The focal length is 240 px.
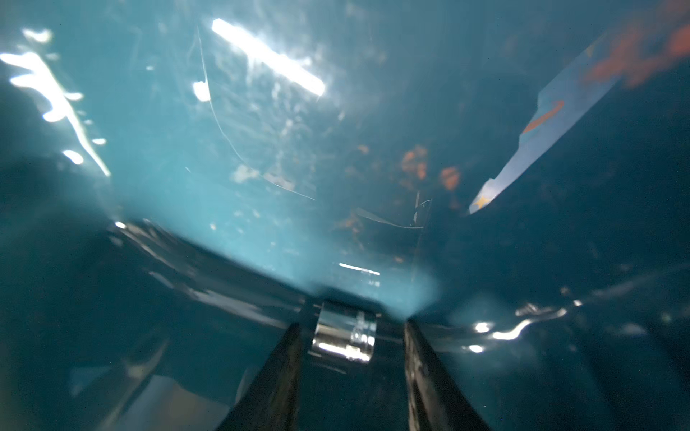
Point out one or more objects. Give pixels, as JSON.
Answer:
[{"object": "shiny chrome socket", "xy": [344, 331]}]

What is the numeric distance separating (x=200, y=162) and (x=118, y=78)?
0.82 inches

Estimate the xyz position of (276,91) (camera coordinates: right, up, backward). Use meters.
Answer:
(-0.013, 0.021, -0.046)

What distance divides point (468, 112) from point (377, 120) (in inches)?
0.62

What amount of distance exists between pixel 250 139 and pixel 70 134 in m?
0.050

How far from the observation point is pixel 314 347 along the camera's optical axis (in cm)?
8.6

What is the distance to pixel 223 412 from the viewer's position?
8.0cm

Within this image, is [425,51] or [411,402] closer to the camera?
[425,51]

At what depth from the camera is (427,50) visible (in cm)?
3.8

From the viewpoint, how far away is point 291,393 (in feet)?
0.278

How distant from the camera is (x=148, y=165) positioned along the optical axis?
6.5 centimetres

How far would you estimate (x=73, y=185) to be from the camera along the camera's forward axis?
6.9 cm

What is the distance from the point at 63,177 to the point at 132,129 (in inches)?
1.16

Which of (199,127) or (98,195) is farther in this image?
(98,195)

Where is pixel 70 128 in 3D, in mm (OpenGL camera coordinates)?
(-68, 19, -60)

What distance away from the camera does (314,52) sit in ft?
0.134

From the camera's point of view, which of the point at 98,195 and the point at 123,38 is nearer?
the point at 123,38

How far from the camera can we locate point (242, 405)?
0.206 feet
